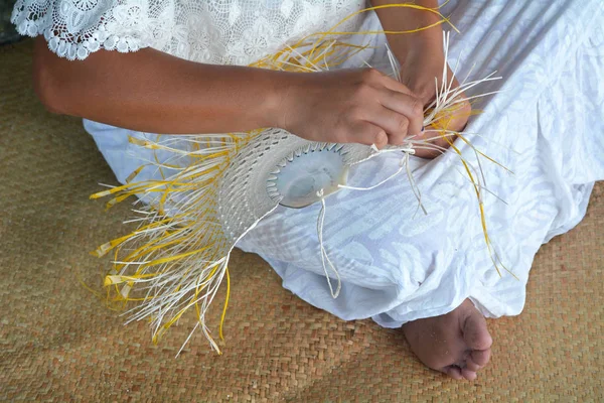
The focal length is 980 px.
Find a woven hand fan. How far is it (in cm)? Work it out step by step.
Location: (240, 195)
Edges: (107, 286), (445, 56)
Span in the image = √((445 − 107)² + (286 − 56)²) = 409 px
True span ≈ 43.0 cm
Depth = focal length × true span / span in the image = 980 × 43.0 / 409 = 103.0 cm
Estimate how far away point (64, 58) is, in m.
0.887
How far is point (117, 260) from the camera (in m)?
1.145
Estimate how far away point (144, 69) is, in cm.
89.0
